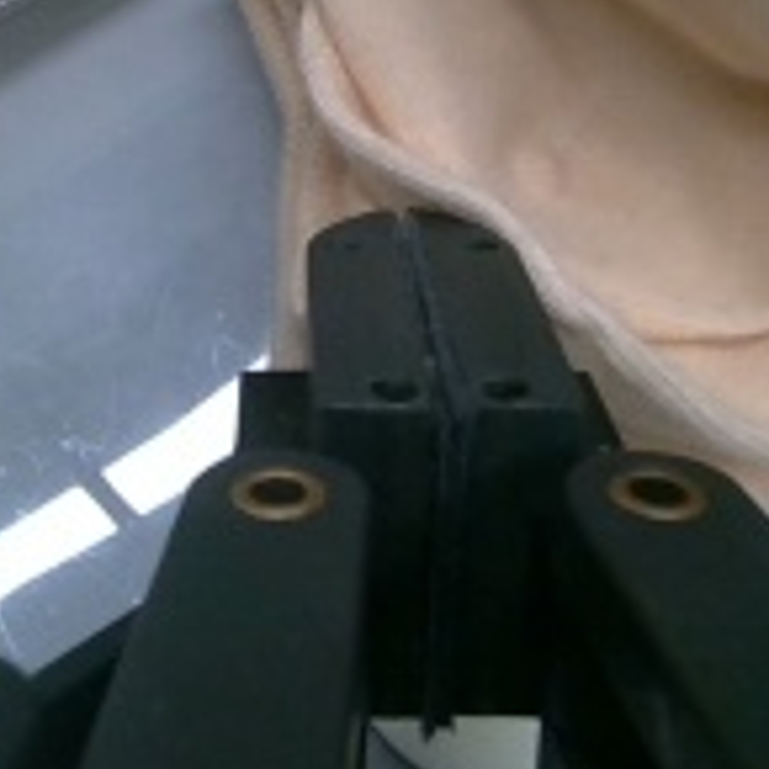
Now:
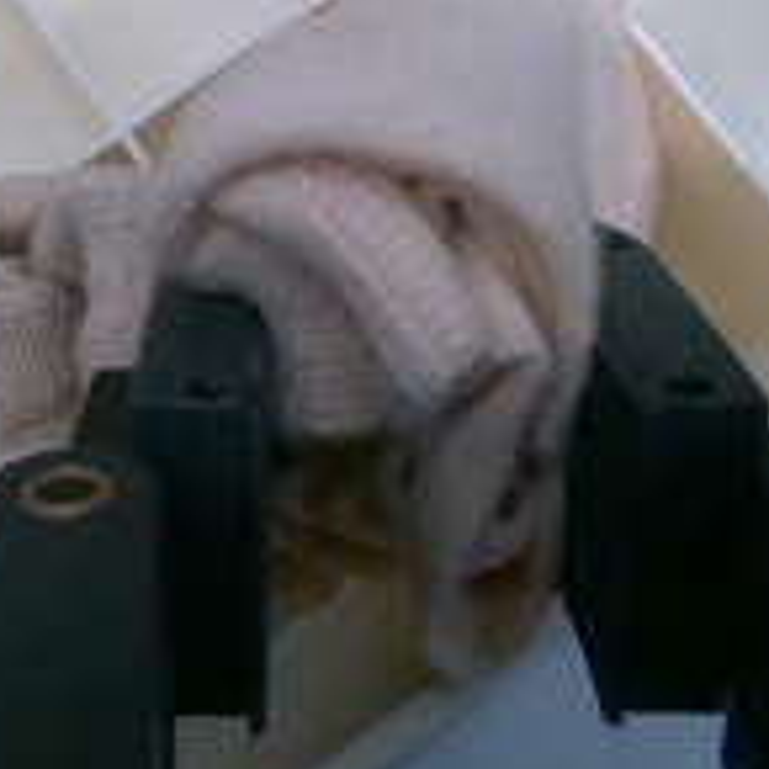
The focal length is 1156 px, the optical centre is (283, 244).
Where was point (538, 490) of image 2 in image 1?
moved
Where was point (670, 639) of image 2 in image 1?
on the gripper
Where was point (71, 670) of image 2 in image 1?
on the gripper
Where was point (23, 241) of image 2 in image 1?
moved
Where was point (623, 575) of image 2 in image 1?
on the gripper
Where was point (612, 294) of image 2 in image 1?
on the gripper
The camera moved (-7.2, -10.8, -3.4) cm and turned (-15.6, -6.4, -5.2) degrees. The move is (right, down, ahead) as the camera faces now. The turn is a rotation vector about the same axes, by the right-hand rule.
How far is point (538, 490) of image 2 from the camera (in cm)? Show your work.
Match in image 1: it moved, so can't triangulate
Depth by eye: about 8.9 cm
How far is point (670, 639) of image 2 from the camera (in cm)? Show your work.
Match in image 1: it moves with the camera, so can't triangulate
Depth by eye: about 7.8 cm
